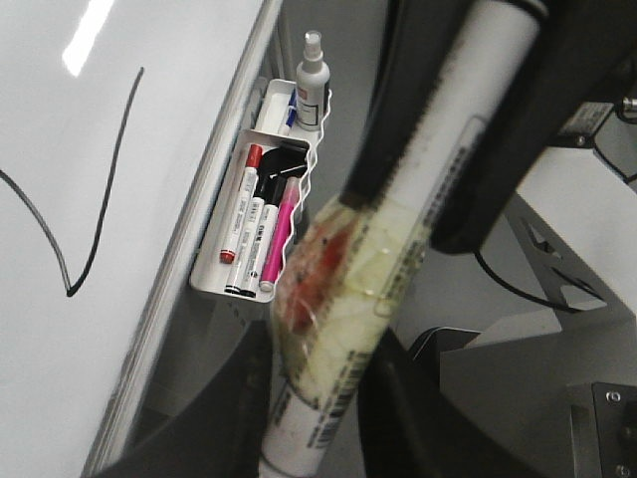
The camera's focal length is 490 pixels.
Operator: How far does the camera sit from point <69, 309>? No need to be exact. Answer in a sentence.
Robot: The distance between the camera and point <69, 309> comes out to 279 mm.
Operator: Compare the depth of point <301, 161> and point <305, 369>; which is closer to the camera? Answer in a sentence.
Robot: Out of point <301, 161> and point <305, 369>, closest to the camera is point <305, 369>.
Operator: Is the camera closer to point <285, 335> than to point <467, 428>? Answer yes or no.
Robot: no
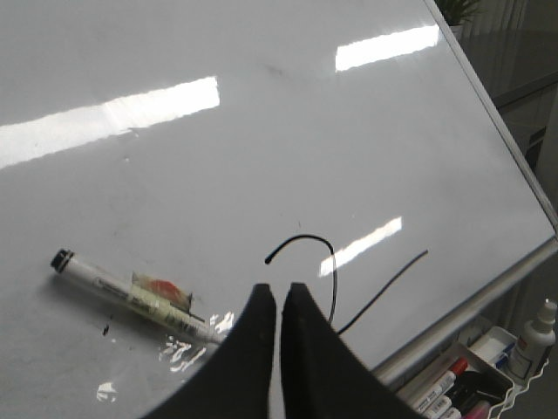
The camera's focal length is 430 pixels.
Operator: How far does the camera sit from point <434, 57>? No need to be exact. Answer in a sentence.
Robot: The distance between the camera and point <434, 57> comes out to 562 mm.
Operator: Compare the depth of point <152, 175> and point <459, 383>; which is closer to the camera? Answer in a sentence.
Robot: Out of point <152, 175> and point <459, 383>, closest to the camera is point <152, 175>.
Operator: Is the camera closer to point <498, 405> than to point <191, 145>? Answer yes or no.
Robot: no
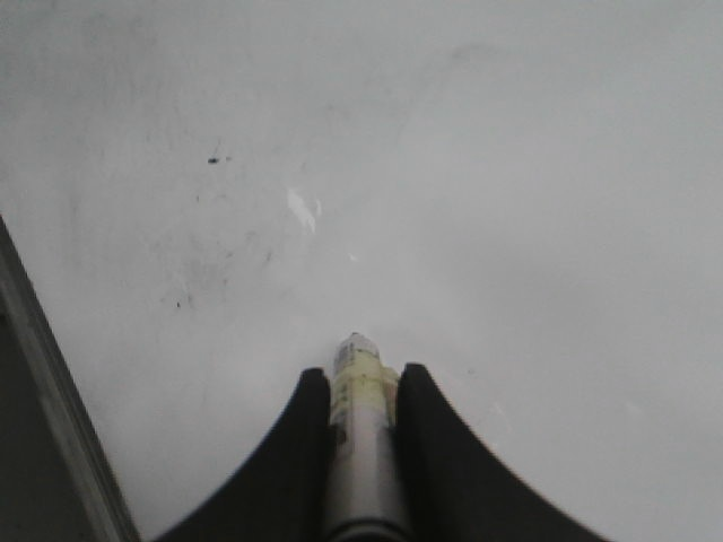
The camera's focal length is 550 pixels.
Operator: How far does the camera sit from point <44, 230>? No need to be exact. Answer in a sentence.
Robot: The distance between the camera and point <44, 230> comes out to 319 mm.
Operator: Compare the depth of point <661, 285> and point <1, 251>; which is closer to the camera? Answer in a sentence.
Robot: Out of point <661, 285> and point <1, 251>, closest to the camera is point <661, 285>.
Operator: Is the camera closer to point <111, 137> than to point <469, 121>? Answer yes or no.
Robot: no
